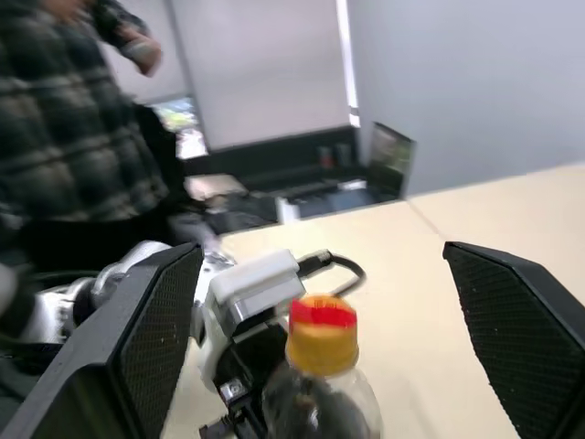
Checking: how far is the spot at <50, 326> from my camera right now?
31.4 centimetres

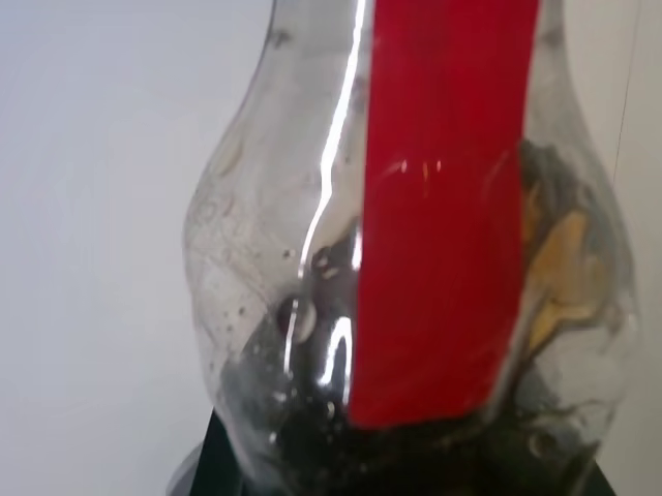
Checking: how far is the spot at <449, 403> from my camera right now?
7.0 centimetres

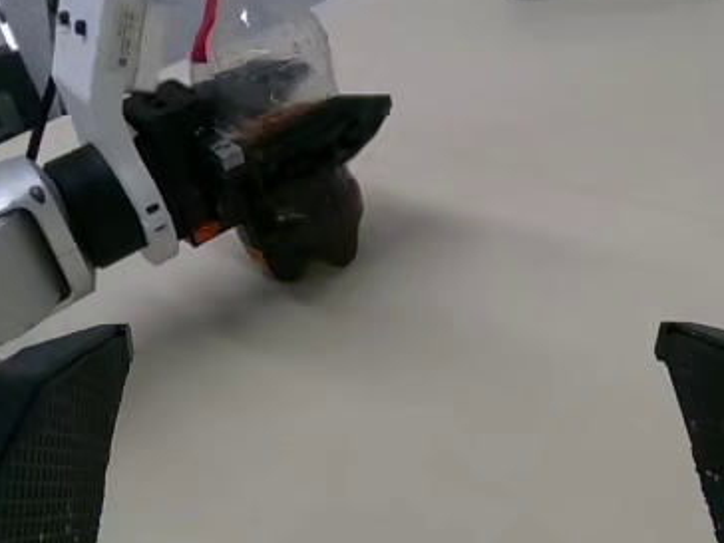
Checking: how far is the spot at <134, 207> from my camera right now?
30.5 centimetres

